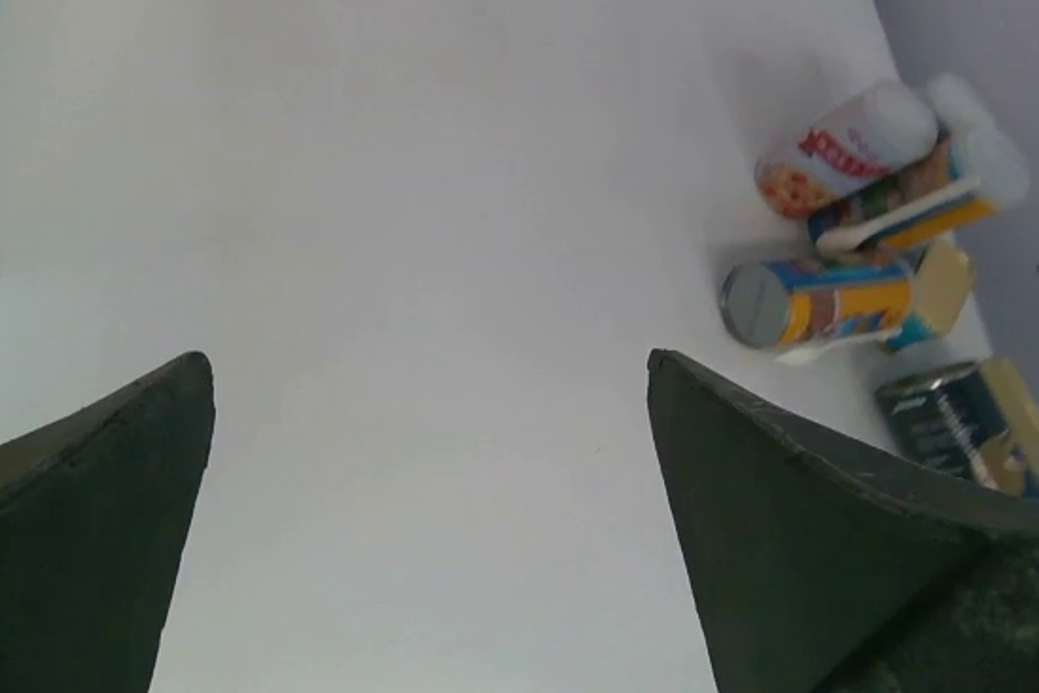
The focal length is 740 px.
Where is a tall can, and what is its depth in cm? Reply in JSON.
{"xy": [884, 127], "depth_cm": 53.3}
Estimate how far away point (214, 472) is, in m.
0.401
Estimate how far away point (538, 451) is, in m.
0.477
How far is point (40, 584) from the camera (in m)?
0.086
